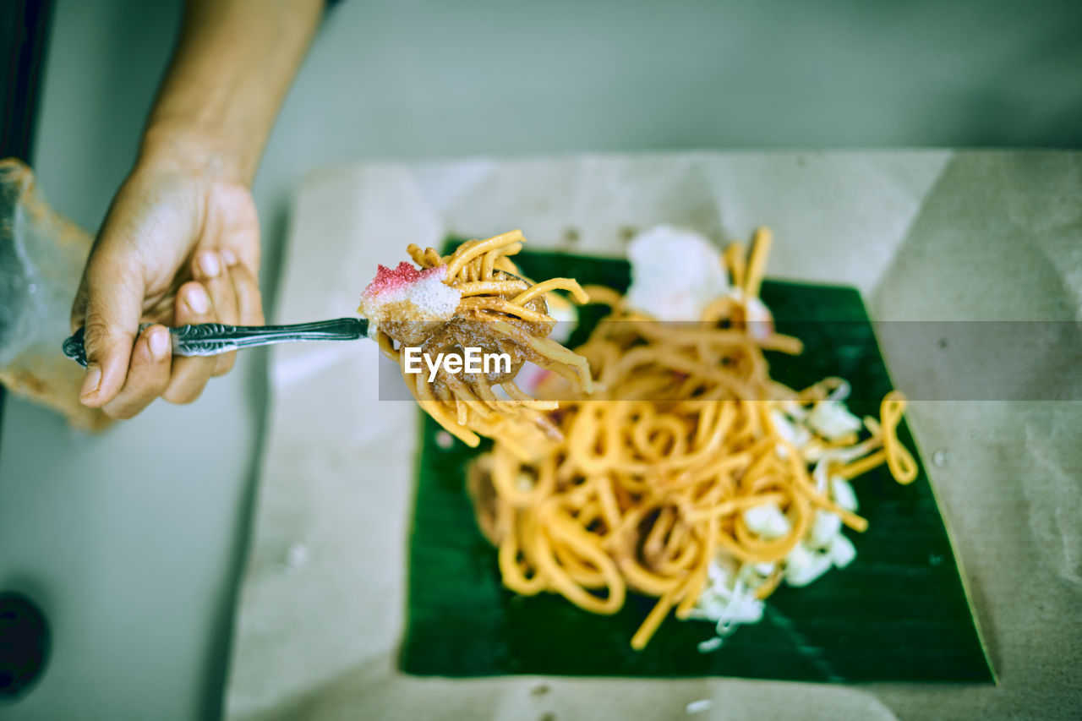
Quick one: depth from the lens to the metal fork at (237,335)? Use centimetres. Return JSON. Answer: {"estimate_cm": 27.9}
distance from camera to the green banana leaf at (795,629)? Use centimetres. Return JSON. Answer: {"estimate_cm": 35.8}
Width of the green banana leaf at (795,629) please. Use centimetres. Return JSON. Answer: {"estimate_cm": 28.7}
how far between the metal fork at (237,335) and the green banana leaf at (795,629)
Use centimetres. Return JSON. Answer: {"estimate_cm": 30.7}
